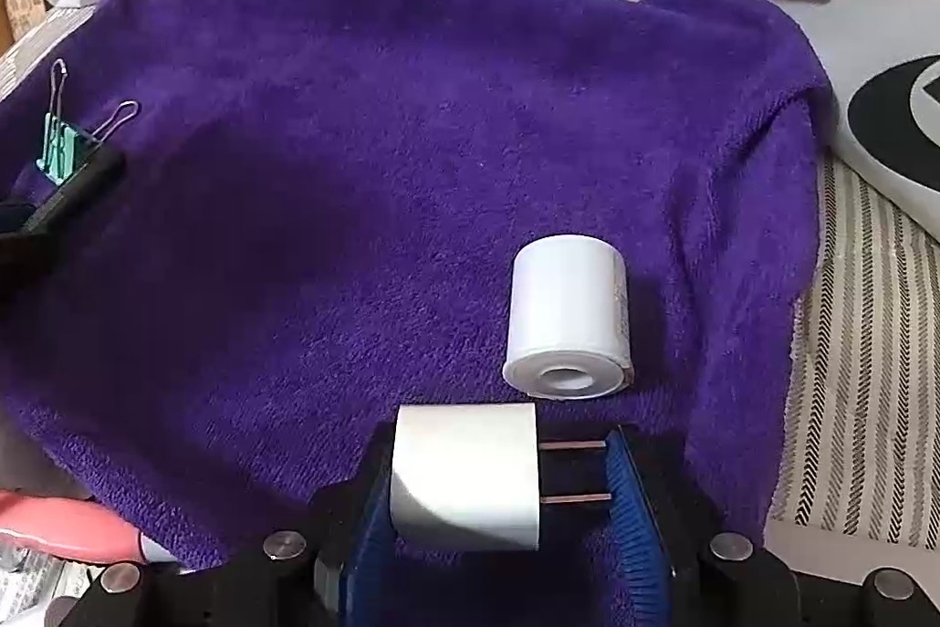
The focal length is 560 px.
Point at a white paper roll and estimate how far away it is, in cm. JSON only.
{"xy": [566, 319], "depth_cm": 12.0}
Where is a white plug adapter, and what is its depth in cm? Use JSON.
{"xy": [465, 479], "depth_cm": 9.7}
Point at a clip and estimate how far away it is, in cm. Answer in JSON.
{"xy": [61, 152], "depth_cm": 17.8}
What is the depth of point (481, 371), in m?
0.143
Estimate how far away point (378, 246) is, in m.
0.164
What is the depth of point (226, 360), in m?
0.145
